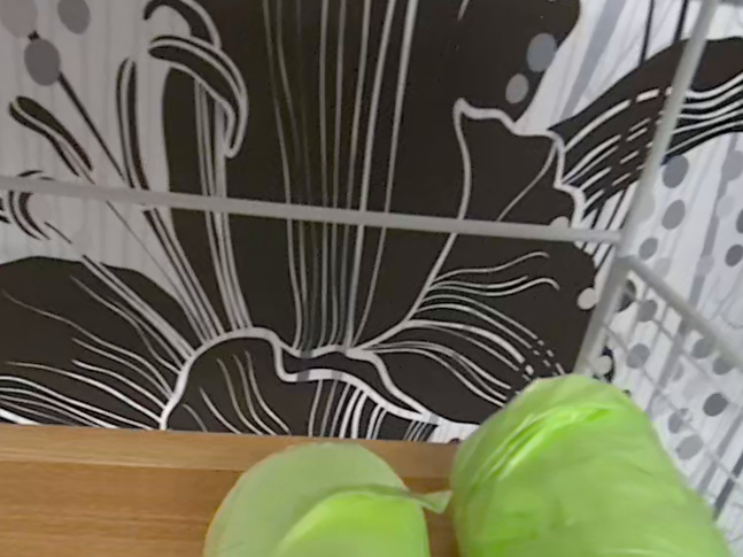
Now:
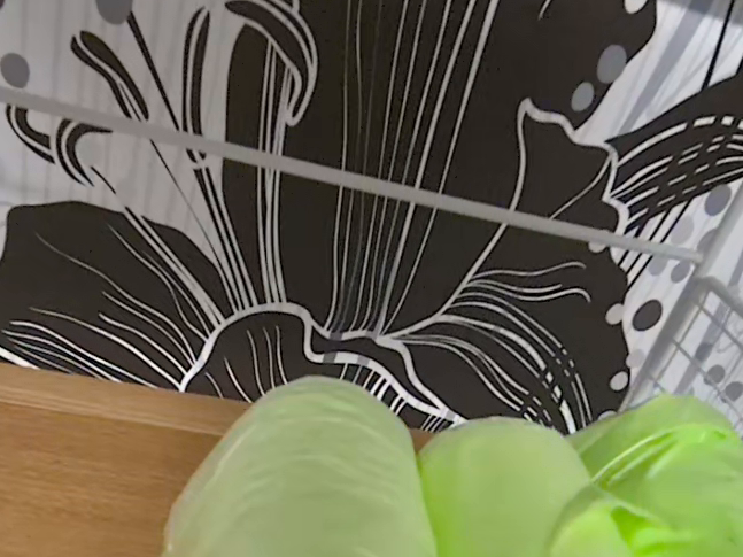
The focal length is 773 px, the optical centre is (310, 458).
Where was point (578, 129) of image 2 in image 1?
[517, 121]
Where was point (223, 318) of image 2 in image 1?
[193, 350]
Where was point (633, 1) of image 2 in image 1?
out of view
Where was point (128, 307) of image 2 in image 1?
[99, 350]
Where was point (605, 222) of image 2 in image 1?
[559, 210]
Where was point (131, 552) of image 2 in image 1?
out of view
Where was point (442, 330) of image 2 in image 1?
[412, 335]
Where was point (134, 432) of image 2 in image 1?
[70, 473]
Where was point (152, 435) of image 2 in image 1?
[87, 474]
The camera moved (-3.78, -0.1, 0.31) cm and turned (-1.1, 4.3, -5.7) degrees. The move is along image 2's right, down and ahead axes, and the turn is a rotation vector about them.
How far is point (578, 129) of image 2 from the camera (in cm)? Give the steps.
In image 1: (517, 121)
Lens distortion: small, but non-square pixels can throw off triangulation
Depth by eye ≈ 33.1 cm
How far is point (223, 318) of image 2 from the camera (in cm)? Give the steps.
In image 1: (193, 350)
Lens distortion: small, but non-square pixels can throw off triangulation
Depth by eye ≈ 36.2 cm
